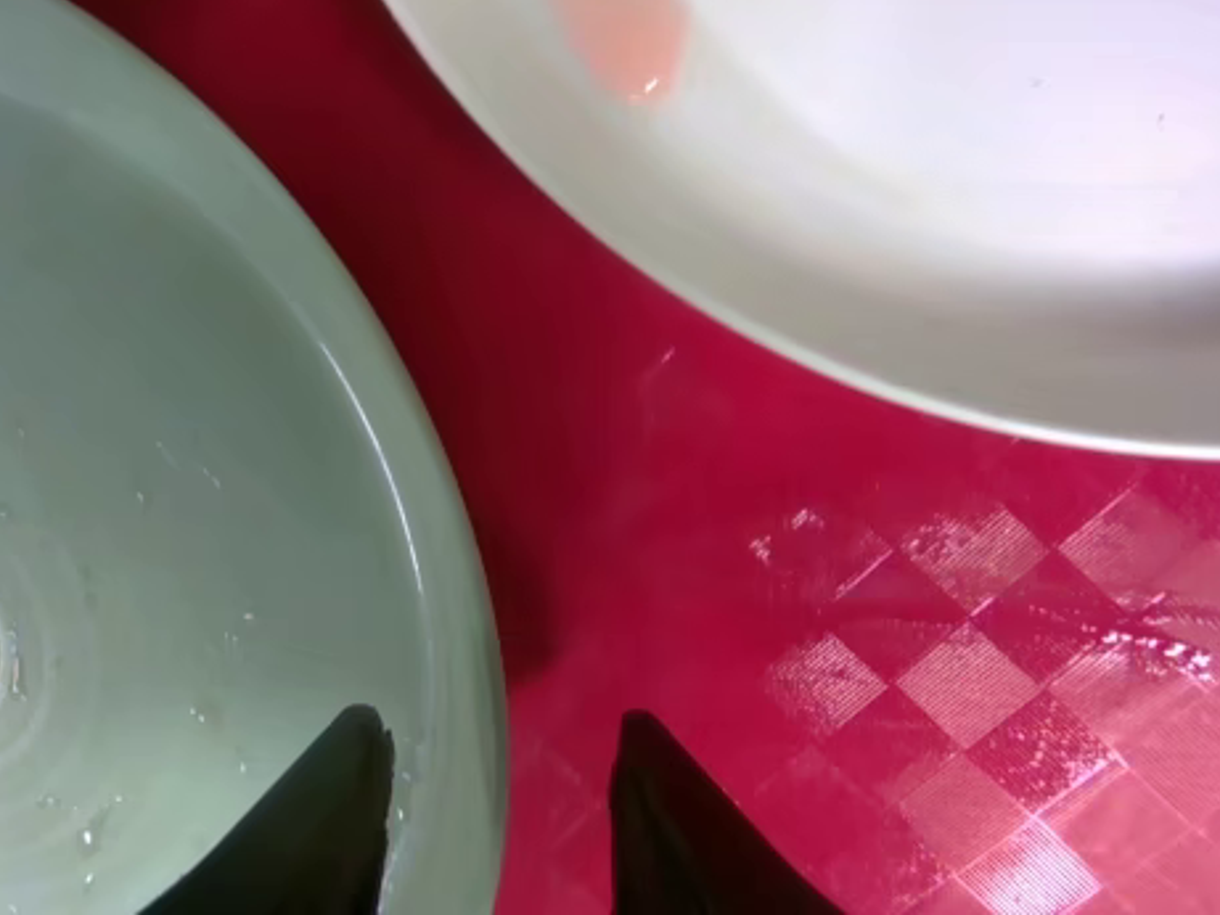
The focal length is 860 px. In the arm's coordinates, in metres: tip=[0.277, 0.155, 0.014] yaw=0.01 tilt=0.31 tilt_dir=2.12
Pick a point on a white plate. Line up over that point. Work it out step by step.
White plate: at (972, 173)
Where the gripper would land: (517, 668)
Error right in the picture: about 0.050 m
Error up in the picture: about 0.063 m
Picture right, in the arm's axes = (cos(yaw), sin(yaw)) = (cos(0.01), sin(0.01)) = (1.000, 0.010)
Picture up, in the arm's axes = (-sin(yaw), cos(yaw)) = (-0.010, 1.000)
Move = error right * picture right + error up * picture up = 0.050 * (1.000, 0.010) + 0.063 * (-0.010, 1.000) = (0.049, 0.064) m
New position = tip + move = (0.277, 0.155) + (0.049, 0.064) = (0.326, 0.219) m
Length of the move = sqrt(0.049^2 + 0.064^2) = 0.081 m
Lined up to begin with (within 0.02 m)? 0.081 >= 0.02, so no
